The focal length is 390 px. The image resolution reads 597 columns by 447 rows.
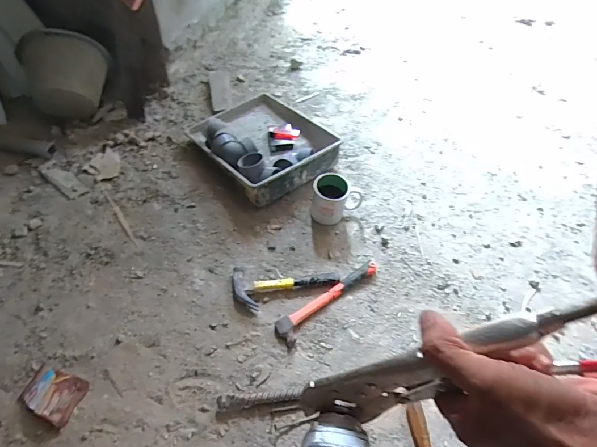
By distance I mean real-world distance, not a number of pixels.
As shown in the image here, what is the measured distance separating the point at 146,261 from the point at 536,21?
6.060 ft

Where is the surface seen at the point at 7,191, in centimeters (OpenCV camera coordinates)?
(-69.8, -7.7, 94.5)

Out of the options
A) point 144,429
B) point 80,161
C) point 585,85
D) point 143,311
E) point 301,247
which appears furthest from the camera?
point 585,85

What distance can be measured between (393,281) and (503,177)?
463 mm

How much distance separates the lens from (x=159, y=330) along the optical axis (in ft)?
2.54

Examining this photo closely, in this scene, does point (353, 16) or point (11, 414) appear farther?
point (353, 16)

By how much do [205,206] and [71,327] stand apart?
14.96 inches

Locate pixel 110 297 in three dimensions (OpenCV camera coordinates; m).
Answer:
(-0.387, 0.153, 0.812)

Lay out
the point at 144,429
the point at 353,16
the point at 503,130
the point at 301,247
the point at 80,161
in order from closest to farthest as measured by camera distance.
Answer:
the point at 144,429 → the point at 301,247 → the point at 80,161 → the point at 503,130 → the point at 353,16

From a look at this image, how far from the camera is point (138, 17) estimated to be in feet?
3.31

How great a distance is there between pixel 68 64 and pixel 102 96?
0.357 ft

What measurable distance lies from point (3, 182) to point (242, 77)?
748 millimetres

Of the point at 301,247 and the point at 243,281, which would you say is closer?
the point at 243,281

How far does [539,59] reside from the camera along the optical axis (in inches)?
58.94

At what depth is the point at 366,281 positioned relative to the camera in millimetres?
870

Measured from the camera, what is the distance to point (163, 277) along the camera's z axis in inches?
33.39

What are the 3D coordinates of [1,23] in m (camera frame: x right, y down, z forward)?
(-0.835, -0.562, 1.107)

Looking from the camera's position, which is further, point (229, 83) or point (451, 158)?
point (229, 83)

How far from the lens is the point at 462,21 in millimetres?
1679

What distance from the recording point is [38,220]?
897 millimetres

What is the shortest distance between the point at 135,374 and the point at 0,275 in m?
0.38

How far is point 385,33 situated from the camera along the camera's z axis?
154.6 centimetres

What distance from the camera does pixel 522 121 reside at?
122.3 centimetres
